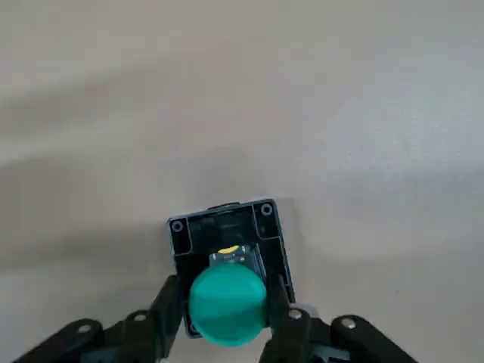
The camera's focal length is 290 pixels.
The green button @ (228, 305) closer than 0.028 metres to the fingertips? yes
